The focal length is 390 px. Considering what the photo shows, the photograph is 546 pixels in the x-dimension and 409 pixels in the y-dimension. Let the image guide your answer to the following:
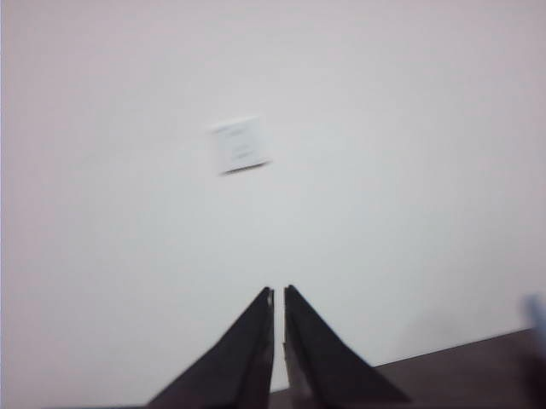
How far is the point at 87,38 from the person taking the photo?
29.03 inches

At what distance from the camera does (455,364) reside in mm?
727

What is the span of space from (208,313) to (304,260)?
0.677 feet

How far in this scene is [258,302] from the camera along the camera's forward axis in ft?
0.365

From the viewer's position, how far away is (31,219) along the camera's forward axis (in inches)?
28.58

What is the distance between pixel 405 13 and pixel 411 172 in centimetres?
31.2

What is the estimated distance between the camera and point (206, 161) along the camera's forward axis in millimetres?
735

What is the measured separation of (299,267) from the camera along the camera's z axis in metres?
0.740

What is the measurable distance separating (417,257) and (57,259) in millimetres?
680

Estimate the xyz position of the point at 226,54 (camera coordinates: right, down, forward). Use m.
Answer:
(-0.110, -0.287, 0.743)

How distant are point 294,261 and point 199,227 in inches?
7.59

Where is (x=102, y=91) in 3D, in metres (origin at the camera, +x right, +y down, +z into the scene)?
(-0.341, -0.212, 0.733)

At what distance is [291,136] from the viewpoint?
29.25 inches

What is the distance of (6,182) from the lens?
2.385 ft

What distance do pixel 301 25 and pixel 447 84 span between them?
0.305 meters

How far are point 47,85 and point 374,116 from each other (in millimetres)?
621

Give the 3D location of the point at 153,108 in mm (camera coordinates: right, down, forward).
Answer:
(-247, -180, 734)

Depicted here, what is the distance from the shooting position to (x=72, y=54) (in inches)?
28.95
